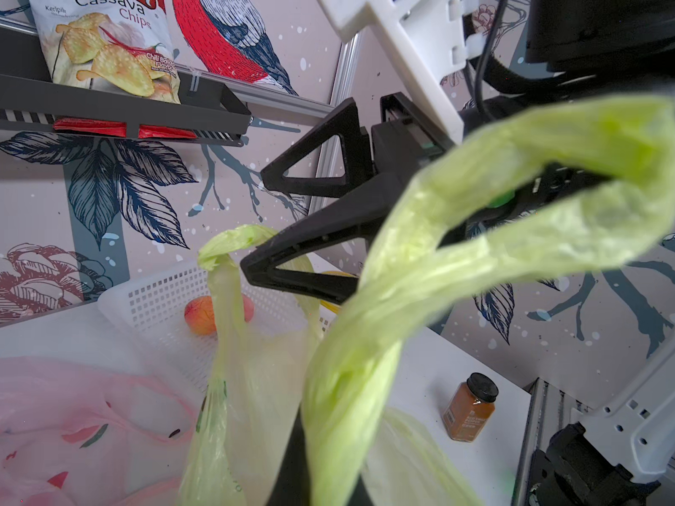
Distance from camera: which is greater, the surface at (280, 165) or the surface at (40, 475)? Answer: The surface at (40, 475) is farther.
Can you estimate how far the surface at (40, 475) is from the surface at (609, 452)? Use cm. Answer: Approximately 63.1 centimetres.
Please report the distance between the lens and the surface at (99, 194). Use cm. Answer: I'd estimate 51.2 centimetres.
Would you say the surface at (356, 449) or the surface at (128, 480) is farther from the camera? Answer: My answer is the surface at (128, 480).
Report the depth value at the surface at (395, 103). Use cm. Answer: I'd say 17.0 centimetres.
